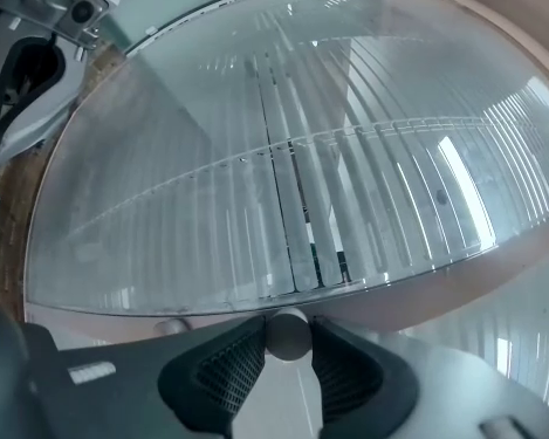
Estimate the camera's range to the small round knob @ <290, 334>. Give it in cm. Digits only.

9.3

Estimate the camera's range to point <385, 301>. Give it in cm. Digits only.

9.9

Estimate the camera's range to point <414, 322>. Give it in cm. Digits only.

8.7

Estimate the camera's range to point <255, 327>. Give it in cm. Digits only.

8.6

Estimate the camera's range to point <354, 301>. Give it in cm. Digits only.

10.6

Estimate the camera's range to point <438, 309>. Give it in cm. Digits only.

8.5

